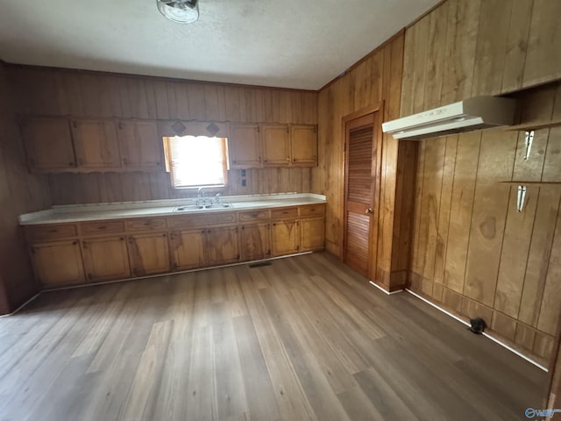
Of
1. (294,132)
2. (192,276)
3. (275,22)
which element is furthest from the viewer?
(294,132)

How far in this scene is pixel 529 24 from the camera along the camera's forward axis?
139 centimetres

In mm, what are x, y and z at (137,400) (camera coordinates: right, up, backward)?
(-893, -1182, -1409)

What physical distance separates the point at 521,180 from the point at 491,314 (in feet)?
3.58

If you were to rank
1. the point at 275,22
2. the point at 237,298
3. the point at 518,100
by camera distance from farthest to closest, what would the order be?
the point at 237,298, the point at 275,22, the point at 518,100

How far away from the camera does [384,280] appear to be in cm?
262

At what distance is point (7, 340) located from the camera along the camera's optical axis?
1954 millimetres

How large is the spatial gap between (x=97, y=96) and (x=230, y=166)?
1.88 m

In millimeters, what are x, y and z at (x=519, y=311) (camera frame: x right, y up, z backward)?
(1774, -752, -1680)

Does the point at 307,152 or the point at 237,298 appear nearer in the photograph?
the point at 237,298

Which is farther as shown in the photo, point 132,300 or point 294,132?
point 294,132

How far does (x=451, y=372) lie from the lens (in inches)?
61.4

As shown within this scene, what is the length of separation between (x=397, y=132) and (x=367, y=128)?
2.62ft

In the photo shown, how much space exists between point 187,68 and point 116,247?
2496 millimetres

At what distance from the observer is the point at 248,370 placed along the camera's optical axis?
161 cm

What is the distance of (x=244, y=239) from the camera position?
11.4 ft

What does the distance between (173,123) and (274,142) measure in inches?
60.9

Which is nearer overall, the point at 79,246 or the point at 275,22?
the point at 275,22

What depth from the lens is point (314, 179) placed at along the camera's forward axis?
420cm

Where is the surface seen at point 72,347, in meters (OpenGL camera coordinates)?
(-1.71, -1.13, -1.86)

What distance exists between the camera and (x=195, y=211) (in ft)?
10.4

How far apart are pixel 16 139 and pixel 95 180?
837mm

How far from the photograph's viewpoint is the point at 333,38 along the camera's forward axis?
2.30 meters
